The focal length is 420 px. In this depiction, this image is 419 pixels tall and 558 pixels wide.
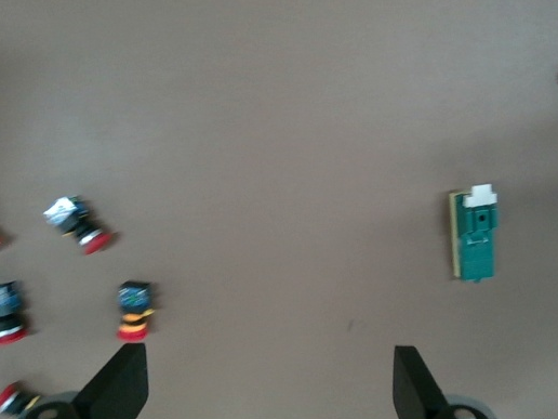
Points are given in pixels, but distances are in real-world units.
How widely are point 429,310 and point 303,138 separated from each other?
12.22 inches

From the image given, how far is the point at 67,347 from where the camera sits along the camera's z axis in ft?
1.985

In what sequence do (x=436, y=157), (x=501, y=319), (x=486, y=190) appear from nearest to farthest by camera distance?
(x=486, y=190), (x=436, y=157), (x=501, y=319)

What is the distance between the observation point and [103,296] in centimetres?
59.4

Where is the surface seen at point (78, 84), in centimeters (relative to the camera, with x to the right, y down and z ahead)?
(-25.8, -16.1, 54.9)

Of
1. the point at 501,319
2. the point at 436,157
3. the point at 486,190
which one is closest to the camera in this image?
the point at 486,190

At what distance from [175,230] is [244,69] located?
0.234 metres

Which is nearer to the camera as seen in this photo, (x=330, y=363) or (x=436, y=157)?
(x=436, y=157)

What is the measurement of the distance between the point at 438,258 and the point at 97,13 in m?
0.560

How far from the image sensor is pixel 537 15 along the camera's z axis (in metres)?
0.542

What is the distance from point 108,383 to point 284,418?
1.868 ft

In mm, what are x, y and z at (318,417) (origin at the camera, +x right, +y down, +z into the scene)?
(60, 314, 628)

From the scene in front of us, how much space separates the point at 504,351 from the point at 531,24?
46.8 cm

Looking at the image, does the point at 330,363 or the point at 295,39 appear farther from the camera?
the point at 330,363

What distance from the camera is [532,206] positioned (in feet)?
1.910

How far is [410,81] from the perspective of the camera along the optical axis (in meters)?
0.554

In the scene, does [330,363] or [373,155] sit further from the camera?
[330,363]

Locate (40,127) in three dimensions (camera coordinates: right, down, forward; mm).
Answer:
(-311, -107, 557)

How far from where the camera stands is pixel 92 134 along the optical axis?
1.834 feet

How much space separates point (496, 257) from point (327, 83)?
0.348 meters

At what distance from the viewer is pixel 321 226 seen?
0.583 metres

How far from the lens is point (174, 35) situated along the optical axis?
54.1cm

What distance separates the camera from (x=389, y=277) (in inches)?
23.43
